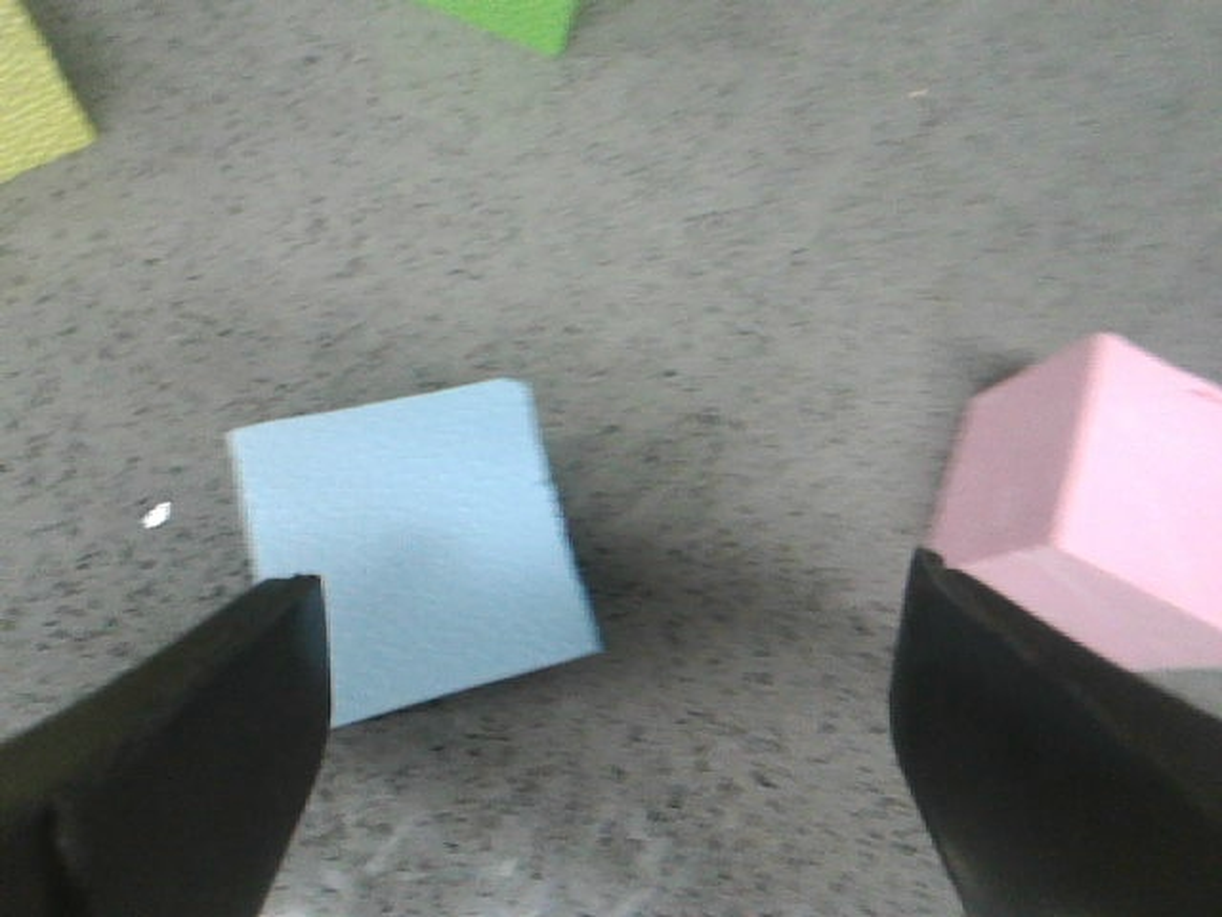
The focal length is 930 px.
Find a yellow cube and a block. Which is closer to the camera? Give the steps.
Yellow cube: pixel (44, 125), depth ≈ 24.0 cm
Block: pixel (422, 505), depth ≈ 18.6 cm
Depths: 18.6 < 24.0
Closer to the camera: block
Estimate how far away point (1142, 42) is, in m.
0.353
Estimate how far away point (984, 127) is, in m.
0.325
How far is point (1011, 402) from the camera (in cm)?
26.2
